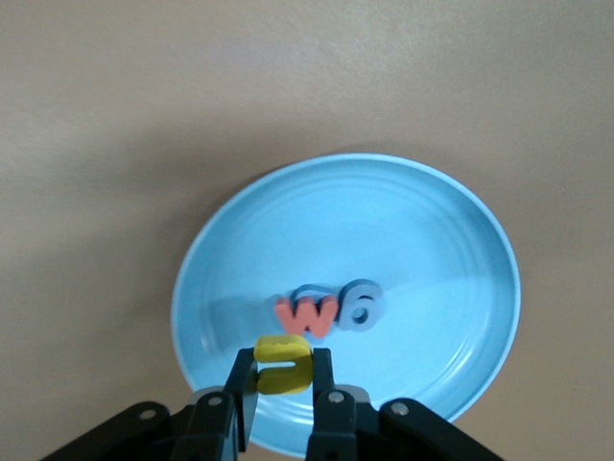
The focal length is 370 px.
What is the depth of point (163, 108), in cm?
19.0
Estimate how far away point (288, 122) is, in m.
0.196
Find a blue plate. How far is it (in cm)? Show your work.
Position in the image: (329, 221)
Opposite edges: (184, 259), (519, 299)
Span in the image = √((519 − 184)² + (299 − 259)²) = 337 px
Real span ≈ 18.7 cm
Depth = focal length × real span / span in the image = 370 × 18.7 / 337 = 20.5 cm
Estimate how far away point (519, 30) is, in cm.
18.9
